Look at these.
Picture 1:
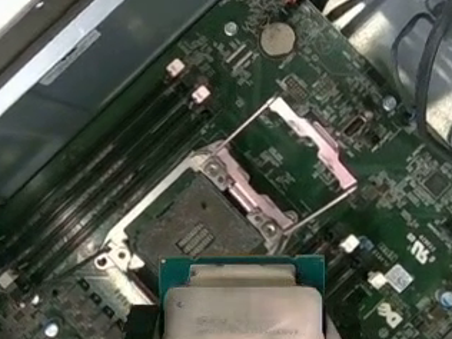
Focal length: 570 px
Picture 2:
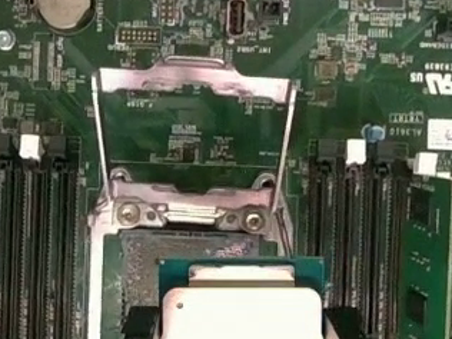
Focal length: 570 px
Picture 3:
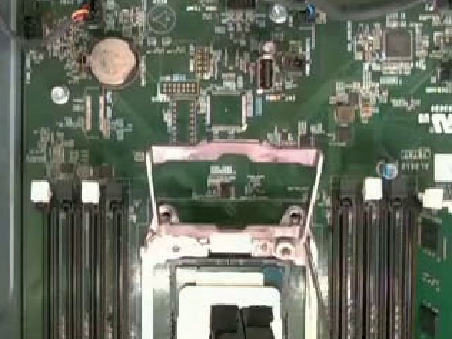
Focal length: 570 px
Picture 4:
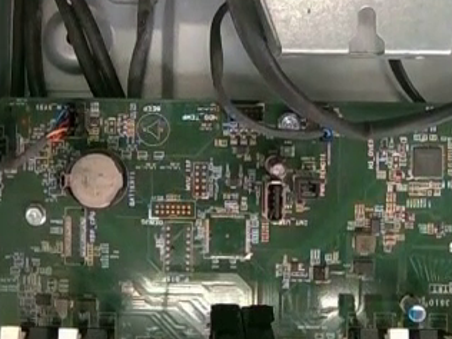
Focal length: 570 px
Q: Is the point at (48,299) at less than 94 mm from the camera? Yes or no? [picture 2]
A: No.
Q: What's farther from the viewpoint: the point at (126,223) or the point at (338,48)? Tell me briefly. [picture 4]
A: The point at (126,223), by depth.
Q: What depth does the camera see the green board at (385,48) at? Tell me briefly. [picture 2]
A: Its depth is about 213 mm.
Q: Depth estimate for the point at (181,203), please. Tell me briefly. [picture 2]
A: Roughly 211 mm.
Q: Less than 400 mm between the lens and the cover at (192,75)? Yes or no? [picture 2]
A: Yes.
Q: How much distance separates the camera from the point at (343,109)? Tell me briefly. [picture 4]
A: I'd estimate 212 mm.
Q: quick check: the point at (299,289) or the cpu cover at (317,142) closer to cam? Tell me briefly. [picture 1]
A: The closer one is the point at (299,289).
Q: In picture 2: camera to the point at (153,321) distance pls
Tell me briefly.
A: Roughly 149 mm.
